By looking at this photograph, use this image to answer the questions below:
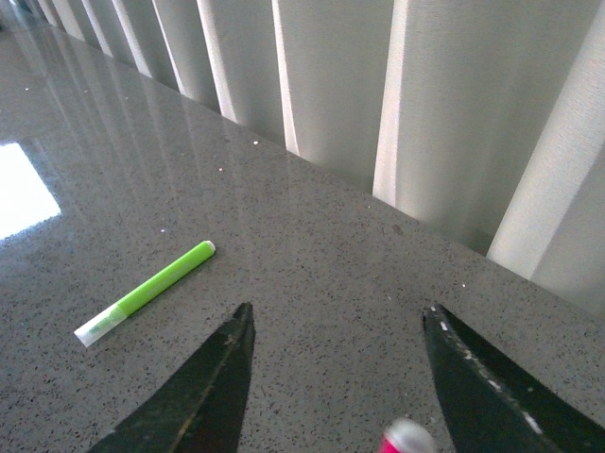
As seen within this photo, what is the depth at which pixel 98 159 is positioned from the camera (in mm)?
521

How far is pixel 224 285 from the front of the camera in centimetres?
34.1

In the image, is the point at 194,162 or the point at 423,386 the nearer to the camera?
the point at 423,386

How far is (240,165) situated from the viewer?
1.585 ft

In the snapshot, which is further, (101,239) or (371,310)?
(101,239)

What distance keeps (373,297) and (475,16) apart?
23.1 centimetres

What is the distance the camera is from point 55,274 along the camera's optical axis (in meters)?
0.364

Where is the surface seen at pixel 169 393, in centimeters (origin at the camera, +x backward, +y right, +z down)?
(-6.6, -2.4, 2.9)

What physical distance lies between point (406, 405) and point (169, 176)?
0.377 metres

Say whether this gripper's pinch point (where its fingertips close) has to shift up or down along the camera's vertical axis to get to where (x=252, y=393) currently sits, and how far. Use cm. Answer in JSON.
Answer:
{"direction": "down", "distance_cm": 9.4}

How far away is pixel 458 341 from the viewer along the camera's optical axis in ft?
0.267

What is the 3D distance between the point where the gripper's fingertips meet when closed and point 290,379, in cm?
19.6

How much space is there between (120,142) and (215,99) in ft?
0.568

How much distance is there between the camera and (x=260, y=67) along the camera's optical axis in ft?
1.637

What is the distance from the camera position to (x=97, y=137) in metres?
0.571

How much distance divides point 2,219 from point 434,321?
518 mm

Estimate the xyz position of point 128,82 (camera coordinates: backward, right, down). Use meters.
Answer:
(-0.728, -0.341, -0.291)

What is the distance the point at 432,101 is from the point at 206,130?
34.8 centimetres

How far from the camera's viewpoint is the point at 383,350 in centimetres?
28.6

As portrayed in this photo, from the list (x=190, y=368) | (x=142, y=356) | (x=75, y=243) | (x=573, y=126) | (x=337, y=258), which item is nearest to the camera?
(x=190, y=368)

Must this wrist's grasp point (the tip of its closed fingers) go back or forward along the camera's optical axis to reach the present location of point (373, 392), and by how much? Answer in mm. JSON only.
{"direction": "forward", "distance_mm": 164}

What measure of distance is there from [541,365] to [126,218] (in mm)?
415

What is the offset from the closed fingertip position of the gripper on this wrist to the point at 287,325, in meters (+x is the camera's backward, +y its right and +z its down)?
(-0.208, -0.020, 0.055)

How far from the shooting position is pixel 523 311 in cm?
30.4

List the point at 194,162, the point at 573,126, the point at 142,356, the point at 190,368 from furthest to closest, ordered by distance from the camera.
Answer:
the point at 194,162
the point at 142,356
the point at 573,126
the point at 190,368

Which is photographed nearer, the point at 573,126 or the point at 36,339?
the point at 573,126

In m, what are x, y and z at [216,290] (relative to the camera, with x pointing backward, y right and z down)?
(-0.337, -0.077, 0.053)
